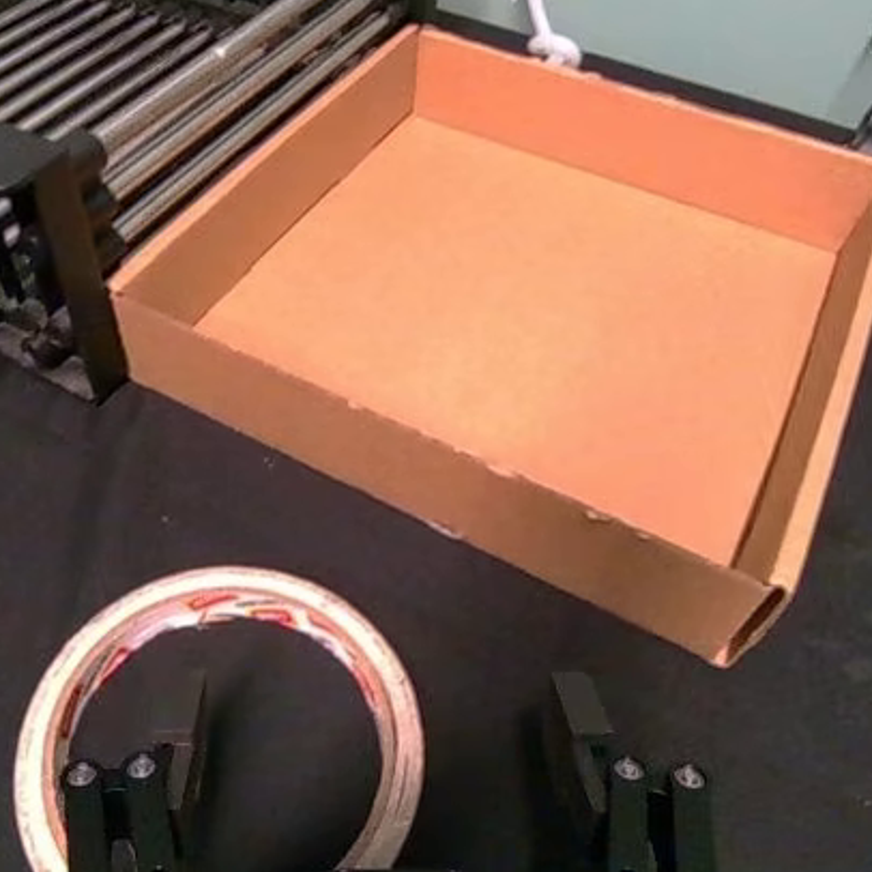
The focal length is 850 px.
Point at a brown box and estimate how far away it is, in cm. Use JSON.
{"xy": [550, 308], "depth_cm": 30.2}
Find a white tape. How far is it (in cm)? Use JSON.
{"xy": [202, 598], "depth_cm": 22.4}
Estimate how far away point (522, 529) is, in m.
0.222
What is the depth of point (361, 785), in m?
0.198
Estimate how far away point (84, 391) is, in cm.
27.1
